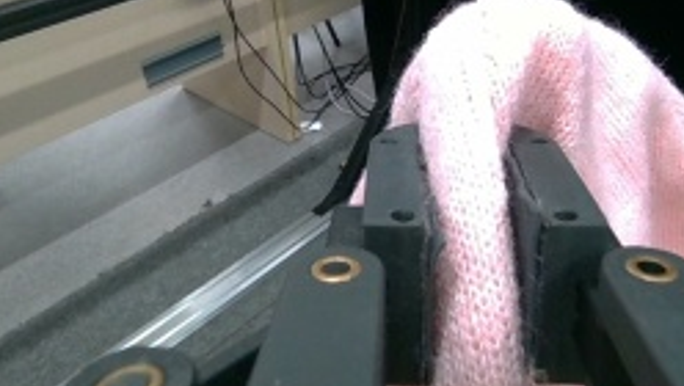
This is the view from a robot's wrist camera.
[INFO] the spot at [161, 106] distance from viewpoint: 2.00 meters
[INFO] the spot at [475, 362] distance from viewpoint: 0.08 meters
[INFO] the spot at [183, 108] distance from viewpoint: 1.98 meters
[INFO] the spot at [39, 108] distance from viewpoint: 1.26 meters
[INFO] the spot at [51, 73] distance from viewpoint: 1.24 meters
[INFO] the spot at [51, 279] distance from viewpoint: 1.43 meters
